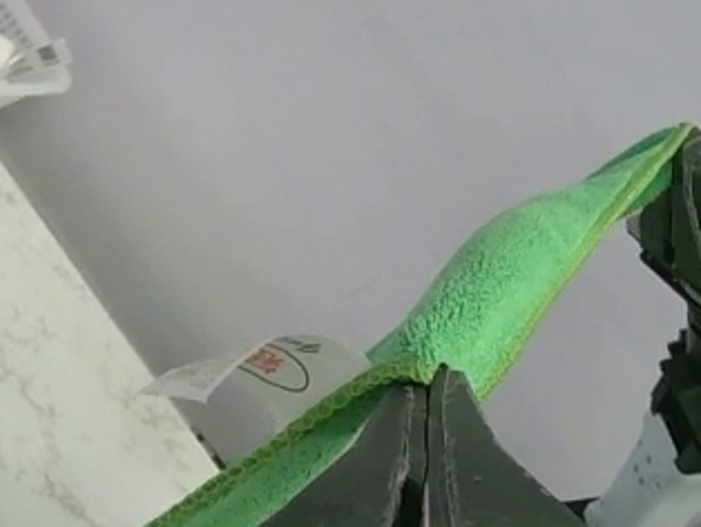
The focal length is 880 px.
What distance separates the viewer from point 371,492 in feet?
0.300

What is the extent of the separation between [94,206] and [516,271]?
864mm

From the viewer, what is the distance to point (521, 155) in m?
0.835

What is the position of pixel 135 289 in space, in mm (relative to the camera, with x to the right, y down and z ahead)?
(-239, 29, 1006)

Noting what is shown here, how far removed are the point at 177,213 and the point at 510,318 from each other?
81.9 cm

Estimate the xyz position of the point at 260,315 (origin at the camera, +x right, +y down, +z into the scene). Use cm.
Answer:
(-9.6, 5.7, 96.5)

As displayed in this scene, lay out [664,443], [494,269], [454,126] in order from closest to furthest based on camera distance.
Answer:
[494,269], [664,443], [454,126]

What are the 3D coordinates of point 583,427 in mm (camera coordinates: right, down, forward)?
(240, 169, 878)

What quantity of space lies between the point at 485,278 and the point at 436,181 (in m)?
0.692

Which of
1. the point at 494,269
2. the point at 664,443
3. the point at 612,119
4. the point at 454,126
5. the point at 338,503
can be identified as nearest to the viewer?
the point at 338,503

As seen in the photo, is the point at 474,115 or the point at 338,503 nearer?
the point at 338,503

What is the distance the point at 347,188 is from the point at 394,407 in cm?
78.6

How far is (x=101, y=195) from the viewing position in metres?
0.989

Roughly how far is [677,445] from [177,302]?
597 millimetres

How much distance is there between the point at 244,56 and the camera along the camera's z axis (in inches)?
35.73

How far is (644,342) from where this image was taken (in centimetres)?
83.7

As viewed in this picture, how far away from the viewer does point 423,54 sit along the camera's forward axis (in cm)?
84.7

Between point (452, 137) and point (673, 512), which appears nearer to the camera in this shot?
point (673, 512)

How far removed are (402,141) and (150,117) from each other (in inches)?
10.91

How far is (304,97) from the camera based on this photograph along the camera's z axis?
2.940ft

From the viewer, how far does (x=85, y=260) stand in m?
0.998

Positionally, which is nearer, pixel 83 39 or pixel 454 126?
pixel 454 126

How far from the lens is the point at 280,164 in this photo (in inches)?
36.19
